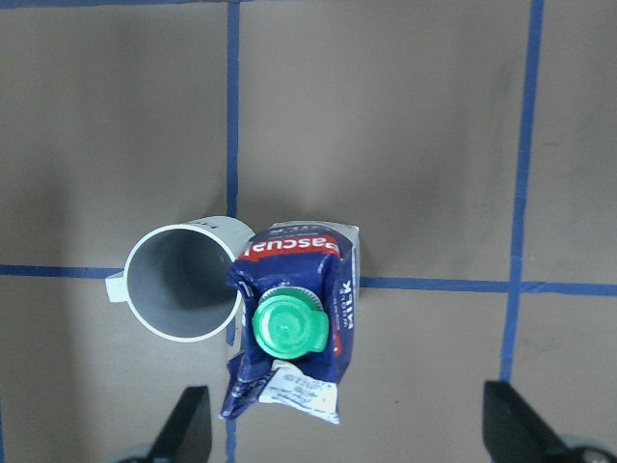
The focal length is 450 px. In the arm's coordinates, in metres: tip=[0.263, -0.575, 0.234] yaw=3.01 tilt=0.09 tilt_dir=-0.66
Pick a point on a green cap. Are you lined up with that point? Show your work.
Green cap: at (290, 318)
Going straight down, the gripper lands at: (345, 354)
Gap right in the picture ≈ -0.024 m
Gap up in the picture ≈ 0.018 m
Picture right, in the arm's axes = (cos(yaw), sin(yaw)) = (cos(3.01), sin(3.01)) = (-0.991, 0.131)
Picture up, in the arm's axes = (-sin(yaw), cos(yaw)) = (-0.131, -0.991)
Move = gap right · picture right + gap up · picture up = -0.024 · (-0.991, 0.131) + 0.018 · (-0.131, -0.991) = (0.021, -0.021) m
Goal = tip + move = (0.263, -0.575) + (0.021, -0.021) = (0.284, -0.596) m
Length of the move = √(0.021² + (-0.021)²) = 0.030 m
Lined up (within 0.02 m)? 0.030 ≥ 0.02, so no
